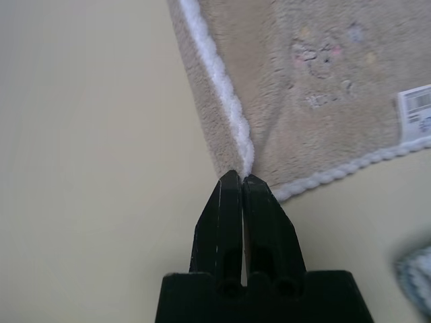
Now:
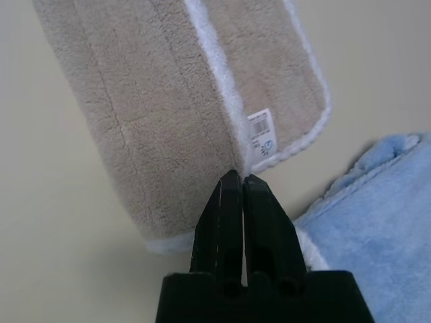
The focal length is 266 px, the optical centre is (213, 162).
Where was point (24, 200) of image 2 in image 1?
[166, 192]
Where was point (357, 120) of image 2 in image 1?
out of view
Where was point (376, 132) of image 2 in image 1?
out of view
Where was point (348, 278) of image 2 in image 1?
on the gripper
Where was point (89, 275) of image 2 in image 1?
hidden
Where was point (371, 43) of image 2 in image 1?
out of view
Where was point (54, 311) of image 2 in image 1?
hidden
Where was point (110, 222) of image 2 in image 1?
hidden
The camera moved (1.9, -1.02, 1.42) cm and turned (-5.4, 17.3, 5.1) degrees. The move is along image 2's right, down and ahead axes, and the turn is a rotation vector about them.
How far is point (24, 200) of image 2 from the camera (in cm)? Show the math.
Match in image 1: (166, 192)
Lens distortion: small
Without the rotation = (166, 192) rotated by (5.4, -17.3, -5.1) degrees = (79, 177)
Disparity in x = 79 − 24 = 55 px
Pixels from centre = 79 − 213 = -134 px
Depth = (focal length × move right − pixels from centre × move ahead) / disparity = (266 × 1.9 − (-134) × 1.42) / 55 = (505.4 − (-190.28)) / 55 = 695.68 / 55 = 12.6 cm
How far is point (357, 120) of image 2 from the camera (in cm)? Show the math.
Match in image 1: out of view, so can't triangulate
Depth ≈ 20.8 cm
